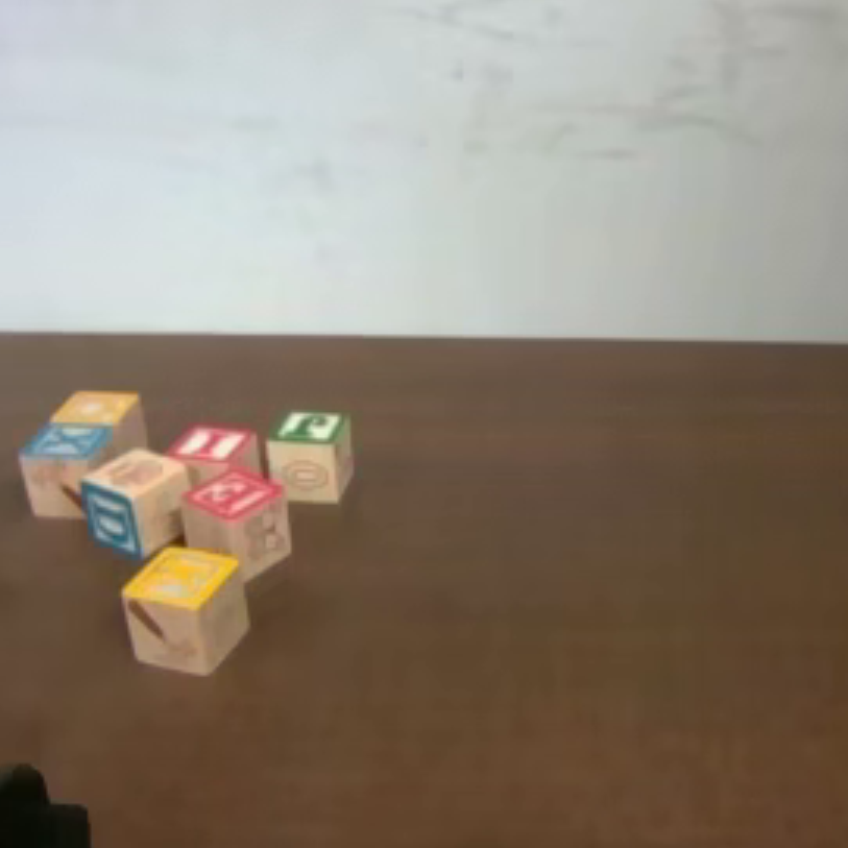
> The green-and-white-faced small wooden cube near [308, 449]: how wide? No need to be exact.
Roughly 0.04 m.
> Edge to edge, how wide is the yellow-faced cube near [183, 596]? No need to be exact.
Roughly 0.04 m.
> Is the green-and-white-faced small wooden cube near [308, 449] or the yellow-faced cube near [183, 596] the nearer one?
The yellow-faced cube.
